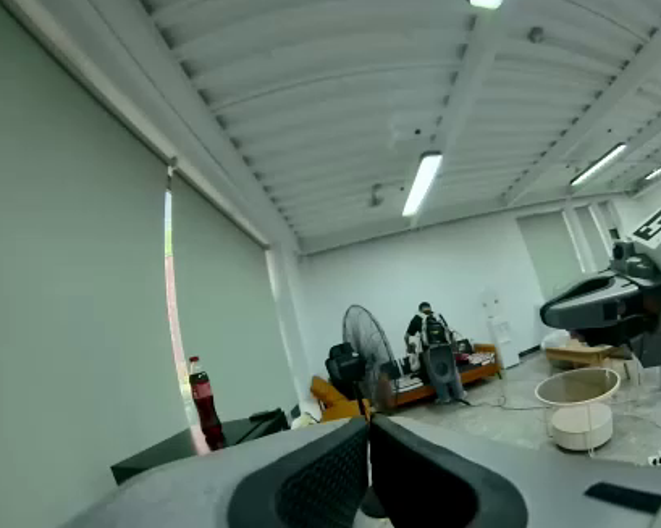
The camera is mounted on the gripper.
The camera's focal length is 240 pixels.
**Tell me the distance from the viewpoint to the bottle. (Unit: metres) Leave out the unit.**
0.62

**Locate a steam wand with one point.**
Not visible.

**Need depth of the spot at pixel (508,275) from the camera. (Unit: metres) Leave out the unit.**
3.54

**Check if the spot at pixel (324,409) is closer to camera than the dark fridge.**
Dark fridge not visible.

